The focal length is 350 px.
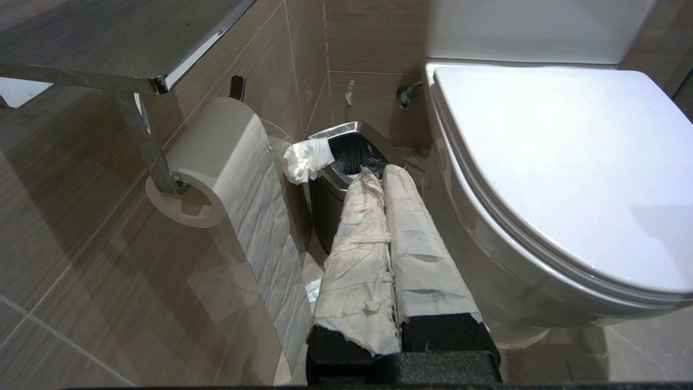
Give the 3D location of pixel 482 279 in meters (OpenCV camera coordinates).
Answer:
(0.235, 0.134, 0.587)

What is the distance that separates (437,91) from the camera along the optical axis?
2.122 feet

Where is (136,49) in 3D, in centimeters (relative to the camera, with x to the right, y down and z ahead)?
(-10.6, -7.7, 18.1)

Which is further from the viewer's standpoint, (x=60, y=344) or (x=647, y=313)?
(x=647, y=313)

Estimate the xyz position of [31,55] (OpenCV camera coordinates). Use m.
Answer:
(-0.153, -0.071, 0.174)

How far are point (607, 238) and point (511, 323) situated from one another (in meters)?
0.286

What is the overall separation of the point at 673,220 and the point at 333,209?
0.523 meters

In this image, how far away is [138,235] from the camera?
1.001ft

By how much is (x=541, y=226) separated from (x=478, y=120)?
21.1 centimetres

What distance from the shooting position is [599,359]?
694 mm

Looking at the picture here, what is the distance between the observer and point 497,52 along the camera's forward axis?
0.723 metres

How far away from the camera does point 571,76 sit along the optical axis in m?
0.645

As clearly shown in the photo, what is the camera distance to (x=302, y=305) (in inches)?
19.86

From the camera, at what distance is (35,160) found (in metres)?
0.212

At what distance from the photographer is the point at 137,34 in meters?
0.194

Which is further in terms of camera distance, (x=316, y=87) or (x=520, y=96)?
(x=316, y=87)

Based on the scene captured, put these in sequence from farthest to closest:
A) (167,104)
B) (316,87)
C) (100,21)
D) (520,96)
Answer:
(316,87) → (520,96) → (167,104) → (100,21)

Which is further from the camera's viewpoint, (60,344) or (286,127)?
(286,127)

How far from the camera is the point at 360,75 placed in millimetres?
1061

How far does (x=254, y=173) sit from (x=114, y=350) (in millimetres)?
185

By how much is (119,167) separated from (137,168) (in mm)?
18

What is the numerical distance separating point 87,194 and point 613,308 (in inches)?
20.42

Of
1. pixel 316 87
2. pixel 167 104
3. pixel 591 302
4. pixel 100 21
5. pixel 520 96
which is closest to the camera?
pixel 100 21
